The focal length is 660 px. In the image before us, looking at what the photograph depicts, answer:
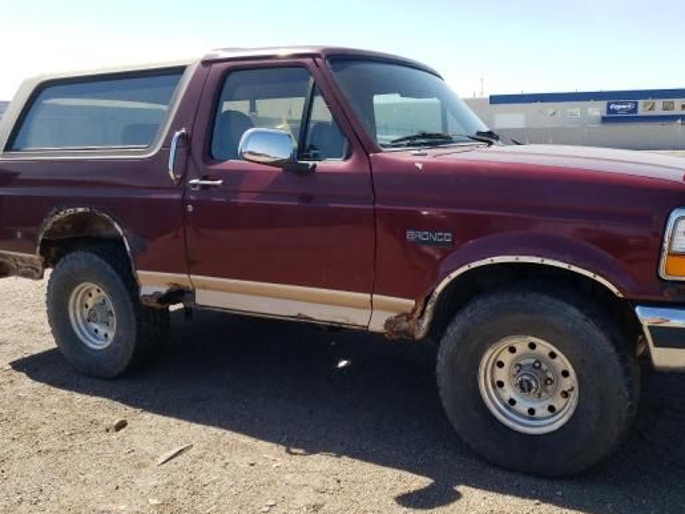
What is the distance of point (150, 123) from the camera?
4.50 metres

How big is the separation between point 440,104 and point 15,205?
320 cm

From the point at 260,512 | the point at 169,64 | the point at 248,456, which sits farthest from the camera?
the point at 169,64

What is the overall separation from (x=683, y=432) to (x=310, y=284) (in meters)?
2.28

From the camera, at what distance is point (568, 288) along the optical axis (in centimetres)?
322

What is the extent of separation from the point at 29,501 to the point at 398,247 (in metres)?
2.22

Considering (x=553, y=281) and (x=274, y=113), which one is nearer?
(x=553, y=281)

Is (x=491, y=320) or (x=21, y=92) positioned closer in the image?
(x=491, y=320)

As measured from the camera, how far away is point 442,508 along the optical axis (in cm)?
303

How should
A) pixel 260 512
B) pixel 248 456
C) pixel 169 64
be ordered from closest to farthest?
1. pixel 260 512
2. pixel 248 456
3. pixel 169 64

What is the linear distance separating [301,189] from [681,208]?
76.6 inches

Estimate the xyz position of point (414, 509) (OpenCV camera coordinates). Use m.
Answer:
(0.33, 1.17, 3.03)

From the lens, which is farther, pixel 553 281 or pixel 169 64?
pixel 169 64

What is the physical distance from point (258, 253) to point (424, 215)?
1096 mm

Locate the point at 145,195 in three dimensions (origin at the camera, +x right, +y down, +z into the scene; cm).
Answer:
(-127, -40, 434)

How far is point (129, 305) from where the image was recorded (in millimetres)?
4680

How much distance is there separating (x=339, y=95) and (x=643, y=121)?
57.6 meters

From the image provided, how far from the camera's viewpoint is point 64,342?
504 centimetres

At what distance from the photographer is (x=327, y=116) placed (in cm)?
378

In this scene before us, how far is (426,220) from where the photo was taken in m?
3.37

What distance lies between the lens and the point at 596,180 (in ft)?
9.87

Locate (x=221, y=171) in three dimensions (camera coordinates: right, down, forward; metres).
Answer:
(-0.73, -0.52, 4.04)

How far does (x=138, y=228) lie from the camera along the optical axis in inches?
173
